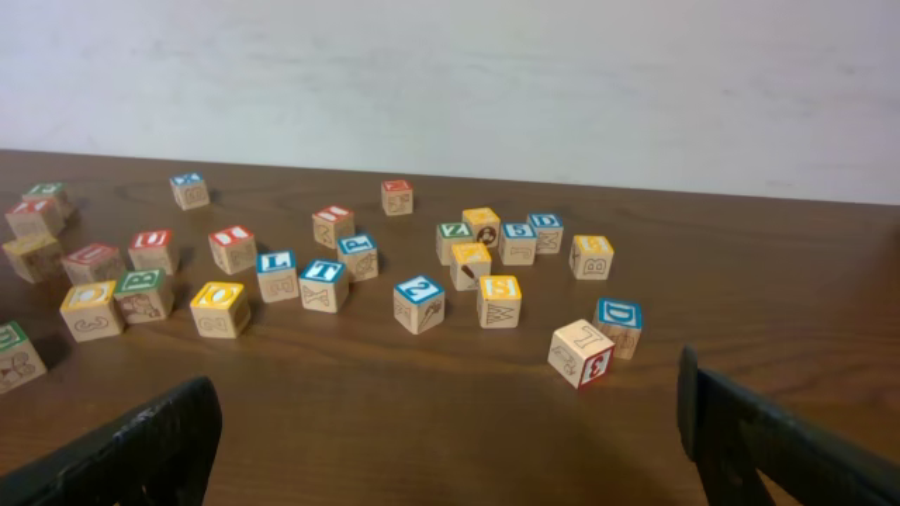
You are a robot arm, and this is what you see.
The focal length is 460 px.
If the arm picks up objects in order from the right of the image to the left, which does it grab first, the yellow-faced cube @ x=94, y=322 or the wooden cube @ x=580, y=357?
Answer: the wooden cube
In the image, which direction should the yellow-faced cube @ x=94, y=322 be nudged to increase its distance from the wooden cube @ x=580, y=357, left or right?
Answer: left
